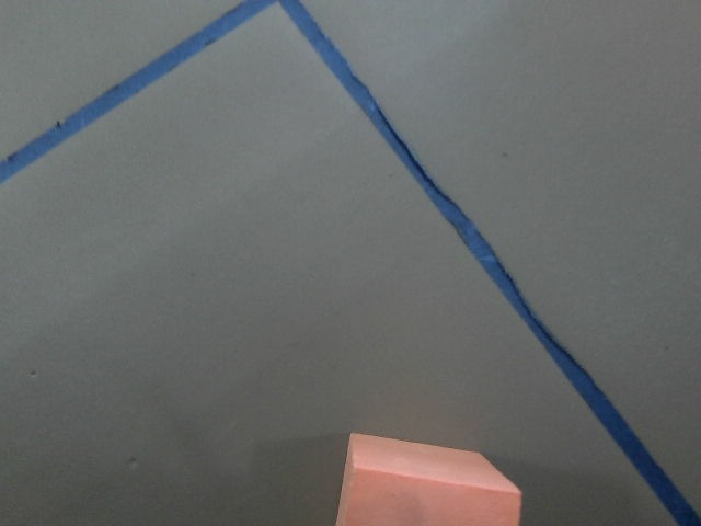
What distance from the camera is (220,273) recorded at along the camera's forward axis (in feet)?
0.82

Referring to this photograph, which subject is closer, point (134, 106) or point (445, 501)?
point (445, 501)

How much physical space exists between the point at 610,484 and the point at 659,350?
6.8 centimetres

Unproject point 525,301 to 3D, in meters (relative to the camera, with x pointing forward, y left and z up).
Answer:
(0.247, -0.084, -0.017)

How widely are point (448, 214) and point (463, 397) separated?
0.09 metres

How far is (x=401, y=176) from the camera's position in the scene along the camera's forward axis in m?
0.26

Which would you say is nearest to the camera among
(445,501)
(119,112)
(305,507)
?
(445,501)

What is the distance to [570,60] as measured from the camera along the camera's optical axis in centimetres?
26.4

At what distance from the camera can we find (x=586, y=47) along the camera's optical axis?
10.43 inches

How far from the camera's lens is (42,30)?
0.877 ft

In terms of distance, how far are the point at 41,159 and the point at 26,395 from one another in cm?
11.7

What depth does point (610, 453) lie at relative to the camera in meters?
0.24

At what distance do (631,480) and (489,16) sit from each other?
240 millimetres

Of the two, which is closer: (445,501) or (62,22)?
(445,501)

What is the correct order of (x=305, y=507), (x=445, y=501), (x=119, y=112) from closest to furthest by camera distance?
1. (x=445, y=501)
2. (x=305, y=507)
3. (x=119, y=112)

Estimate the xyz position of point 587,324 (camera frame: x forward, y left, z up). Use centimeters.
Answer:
(24.6, -11.4, -2.8)

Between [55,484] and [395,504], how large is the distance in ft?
0.55

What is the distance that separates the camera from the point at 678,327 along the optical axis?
24.5 cm

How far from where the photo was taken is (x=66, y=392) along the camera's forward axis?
24.3 centimetres

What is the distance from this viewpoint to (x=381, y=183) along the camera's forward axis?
0.838 feet

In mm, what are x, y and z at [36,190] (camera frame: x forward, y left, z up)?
(256, 158, 38)

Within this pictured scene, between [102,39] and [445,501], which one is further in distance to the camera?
[102,39]

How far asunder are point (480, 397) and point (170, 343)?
0.493 ft
